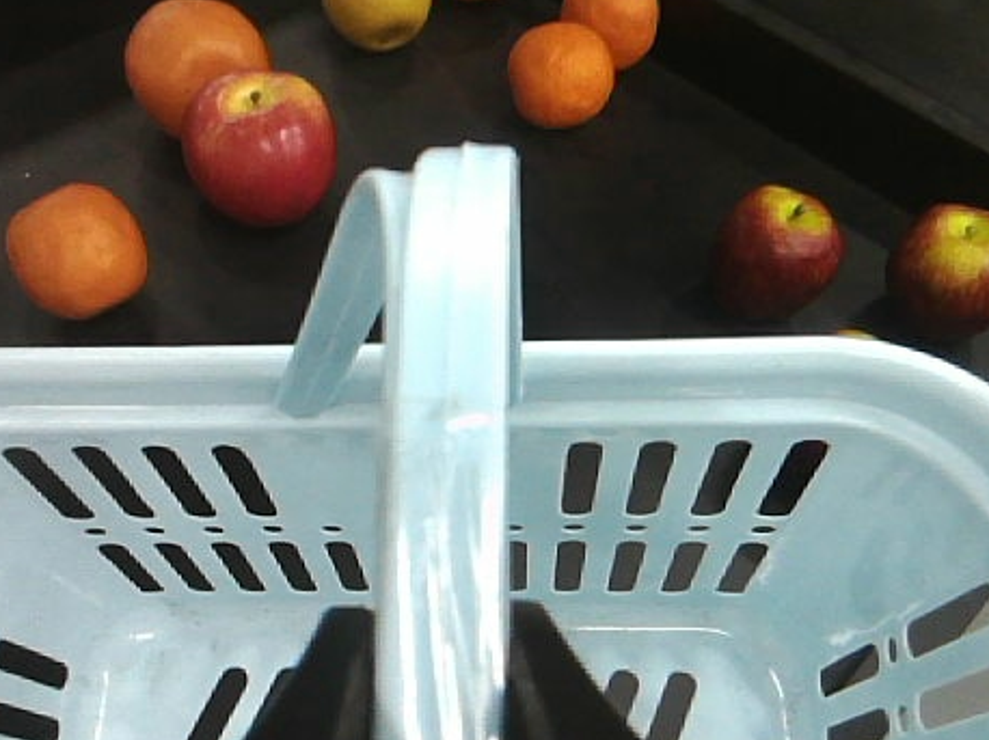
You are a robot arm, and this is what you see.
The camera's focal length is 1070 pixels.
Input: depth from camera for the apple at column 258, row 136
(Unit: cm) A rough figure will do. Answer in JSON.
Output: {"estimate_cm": 64}
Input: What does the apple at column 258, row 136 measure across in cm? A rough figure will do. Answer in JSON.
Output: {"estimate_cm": 9}
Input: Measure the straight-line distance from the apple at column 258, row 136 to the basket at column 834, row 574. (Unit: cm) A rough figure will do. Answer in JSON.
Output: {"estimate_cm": 46}
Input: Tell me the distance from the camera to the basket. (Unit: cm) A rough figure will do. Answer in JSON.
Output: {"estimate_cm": 28}
